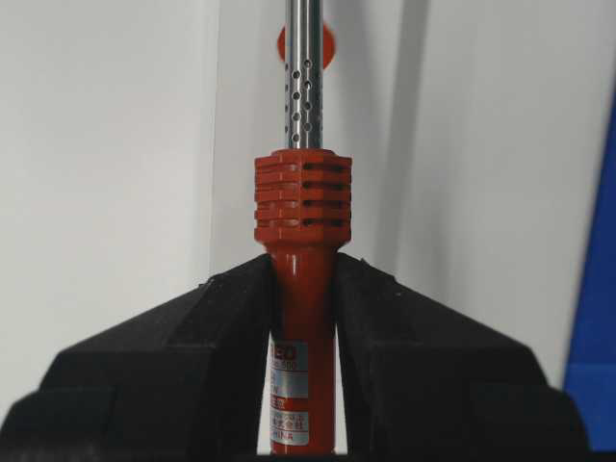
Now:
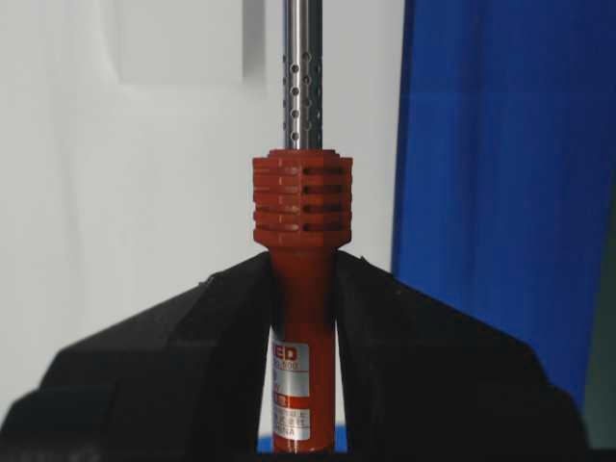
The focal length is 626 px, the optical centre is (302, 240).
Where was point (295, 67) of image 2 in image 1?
moved
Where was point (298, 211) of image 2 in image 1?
moved
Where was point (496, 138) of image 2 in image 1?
out of view
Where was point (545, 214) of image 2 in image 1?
out of view
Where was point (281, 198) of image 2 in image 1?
moved
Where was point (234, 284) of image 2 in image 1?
on the gripper
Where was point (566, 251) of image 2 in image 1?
out of view
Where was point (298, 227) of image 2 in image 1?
moved
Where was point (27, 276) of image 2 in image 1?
out of view
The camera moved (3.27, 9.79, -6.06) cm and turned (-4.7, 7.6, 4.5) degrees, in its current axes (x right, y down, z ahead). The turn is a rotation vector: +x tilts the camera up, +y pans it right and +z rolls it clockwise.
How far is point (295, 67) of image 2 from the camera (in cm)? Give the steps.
Match in image 1: it moved, so can't triangulate
Estimated depth ≈ 15.3 cm
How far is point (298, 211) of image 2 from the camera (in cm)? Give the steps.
Match in image 1: it moved, so can't triangulate
Estimated depth ≈ 14.7 cm
